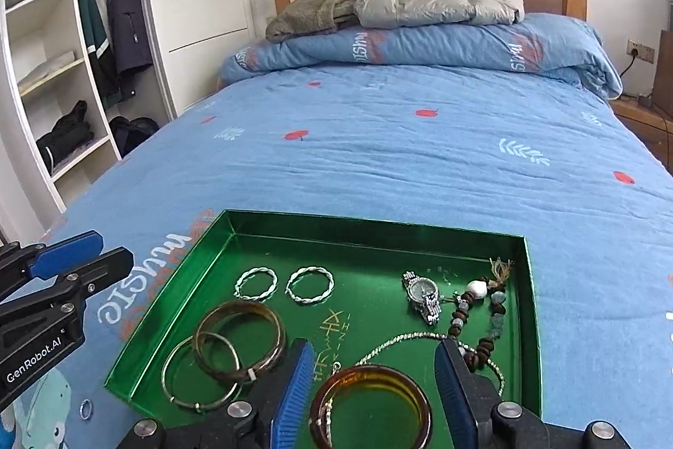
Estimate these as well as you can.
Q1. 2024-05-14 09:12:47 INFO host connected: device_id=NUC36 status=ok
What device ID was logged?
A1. NUC36

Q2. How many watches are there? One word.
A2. One

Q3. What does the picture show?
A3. A robotic gripper is over a green tray of bracelets and a watch, set on a bed with a blue printed cover.

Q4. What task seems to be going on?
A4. The gripper seems to be picking up or sorting jewelry in a tray.

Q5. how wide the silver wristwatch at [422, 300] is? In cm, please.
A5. about 2.4cm

